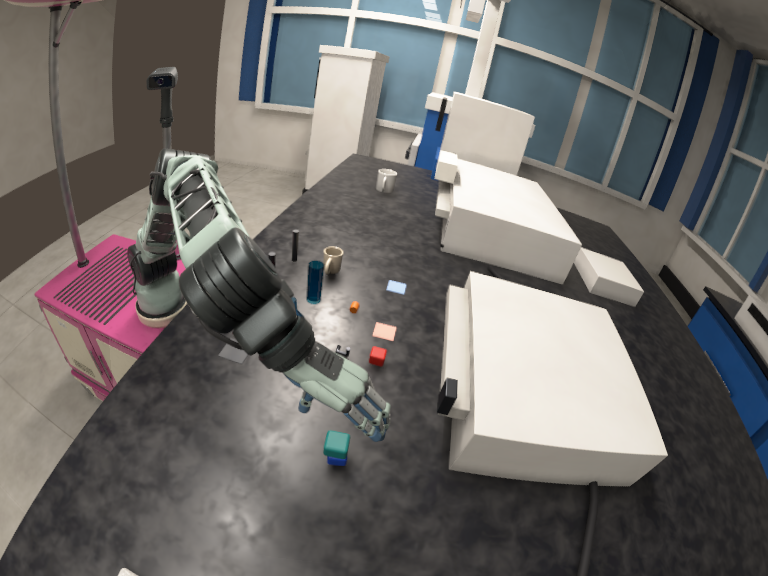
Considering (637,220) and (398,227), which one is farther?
(637,220)

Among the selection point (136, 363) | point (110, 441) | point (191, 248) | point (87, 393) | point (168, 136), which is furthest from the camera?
point (87, 393)

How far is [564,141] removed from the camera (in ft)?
10.86

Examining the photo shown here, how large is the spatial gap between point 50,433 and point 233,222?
1719 mm

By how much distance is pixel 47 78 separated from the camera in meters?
2.66

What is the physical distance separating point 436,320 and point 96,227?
318.8cm

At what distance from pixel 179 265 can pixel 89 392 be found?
87.3cm

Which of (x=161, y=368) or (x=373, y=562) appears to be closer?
(x=373, y=562)

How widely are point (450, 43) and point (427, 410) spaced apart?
365.4cm

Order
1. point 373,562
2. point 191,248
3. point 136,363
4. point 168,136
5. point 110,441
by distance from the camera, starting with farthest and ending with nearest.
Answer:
point 168,136, point 136,363, point 110,441, point 373,562, point 191,248

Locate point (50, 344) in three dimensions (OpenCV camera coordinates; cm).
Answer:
(-194.7, 33.0, 138.4)

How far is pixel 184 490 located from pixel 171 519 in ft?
0.19

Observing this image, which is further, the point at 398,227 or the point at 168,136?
the point at 398,227

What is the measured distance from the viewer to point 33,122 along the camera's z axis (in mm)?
2749

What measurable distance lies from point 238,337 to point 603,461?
64.2cm

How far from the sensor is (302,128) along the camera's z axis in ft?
12.38

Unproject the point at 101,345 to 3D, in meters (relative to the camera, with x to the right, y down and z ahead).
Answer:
(-0.968, 0.197, 0.926)

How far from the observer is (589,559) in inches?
16.33

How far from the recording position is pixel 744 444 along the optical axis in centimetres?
64.3

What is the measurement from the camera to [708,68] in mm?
2270

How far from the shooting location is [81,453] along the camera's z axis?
0.42 m

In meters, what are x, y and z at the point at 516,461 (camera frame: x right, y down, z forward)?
(0.232, 0.303, 0.536)

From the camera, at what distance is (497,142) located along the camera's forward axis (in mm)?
1818
